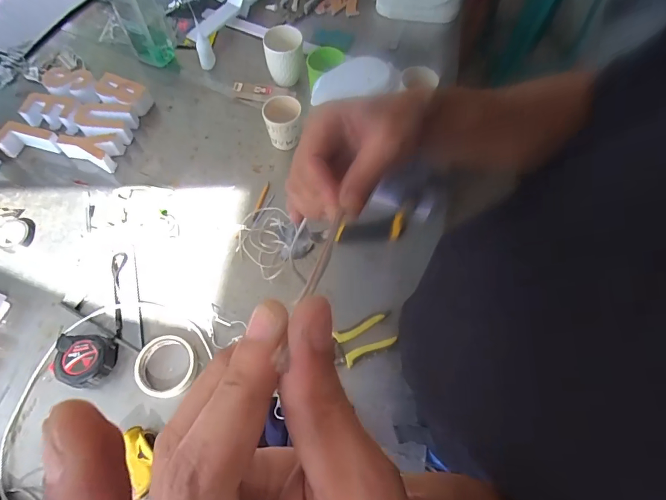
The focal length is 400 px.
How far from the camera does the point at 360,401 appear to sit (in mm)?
614

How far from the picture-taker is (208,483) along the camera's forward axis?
0.101 meters

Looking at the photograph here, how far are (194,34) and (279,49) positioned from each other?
263 mm

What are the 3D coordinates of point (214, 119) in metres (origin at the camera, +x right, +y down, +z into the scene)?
(-0.269, -0.294, 0.879)

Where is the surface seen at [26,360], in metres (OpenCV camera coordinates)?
(-0.515, 0.186, 0.640)

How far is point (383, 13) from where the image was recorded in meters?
1.034

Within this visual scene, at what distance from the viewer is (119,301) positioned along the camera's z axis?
2.193 ft

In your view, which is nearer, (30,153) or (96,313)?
(96,313)

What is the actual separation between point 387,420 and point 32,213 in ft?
2.520

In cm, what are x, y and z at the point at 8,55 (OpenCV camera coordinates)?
(-86.2, -51.4, 99.7)

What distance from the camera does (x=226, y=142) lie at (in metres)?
0.850

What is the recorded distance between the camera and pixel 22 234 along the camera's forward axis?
721 mm

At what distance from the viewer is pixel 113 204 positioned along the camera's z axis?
757 mm

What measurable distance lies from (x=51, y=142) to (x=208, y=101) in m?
0.349

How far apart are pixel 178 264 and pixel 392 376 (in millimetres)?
421

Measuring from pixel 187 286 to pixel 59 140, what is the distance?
43.3cm

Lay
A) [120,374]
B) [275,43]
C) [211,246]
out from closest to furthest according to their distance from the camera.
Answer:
[120,374] < [211,246] < [275,43]

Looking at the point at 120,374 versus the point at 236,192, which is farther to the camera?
the point at 236,192

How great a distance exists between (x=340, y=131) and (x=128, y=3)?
0.874m

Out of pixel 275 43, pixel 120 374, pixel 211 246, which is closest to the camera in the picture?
pixel 120 374

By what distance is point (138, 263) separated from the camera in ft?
2.318

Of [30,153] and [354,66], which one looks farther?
[30,153]

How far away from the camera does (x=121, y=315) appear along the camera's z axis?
659 millimetres
